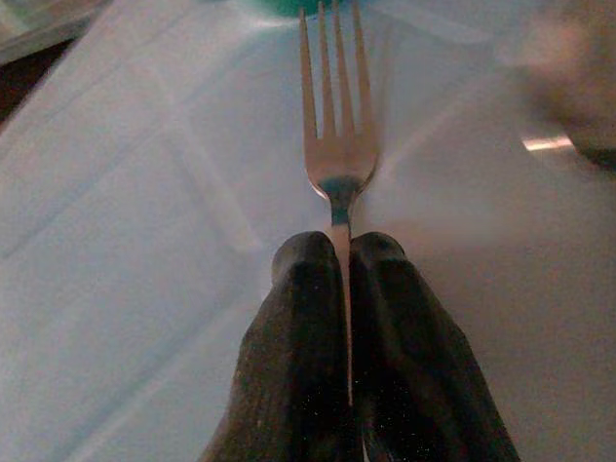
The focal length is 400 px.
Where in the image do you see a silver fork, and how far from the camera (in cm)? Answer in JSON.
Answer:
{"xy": [340, 157], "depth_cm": 12.8}

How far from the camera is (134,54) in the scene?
23.3 cm

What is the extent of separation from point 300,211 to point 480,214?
4.9 cm

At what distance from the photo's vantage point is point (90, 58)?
255mm

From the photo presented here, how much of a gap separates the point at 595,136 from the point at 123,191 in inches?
6.11

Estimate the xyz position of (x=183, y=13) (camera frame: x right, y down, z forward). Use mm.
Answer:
(-76, -134, 240)

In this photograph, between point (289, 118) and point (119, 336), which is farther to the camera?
point (289, 118)

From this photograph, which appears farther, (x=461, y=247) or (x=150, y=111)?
(x=150, y=111)

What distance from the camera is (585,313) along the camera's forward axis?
7.8cm

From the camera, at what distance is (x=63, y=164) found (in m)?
0.185

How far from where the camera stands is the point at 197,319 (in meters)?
0.109

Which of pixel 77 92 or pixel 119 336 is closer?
pixel 119 336

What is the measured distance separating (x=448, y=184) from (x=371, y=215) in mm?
22

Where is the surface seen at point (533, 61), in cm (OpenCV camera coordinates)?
(6.7, -5.0, 11.6)

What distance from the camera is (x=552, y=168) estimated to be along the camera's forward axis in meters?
0.097

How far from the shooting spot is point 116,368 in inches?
4.33

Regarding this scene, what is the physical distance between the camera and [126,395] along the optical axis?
0.104m

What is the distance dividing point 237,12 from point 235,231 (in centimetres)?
14.9
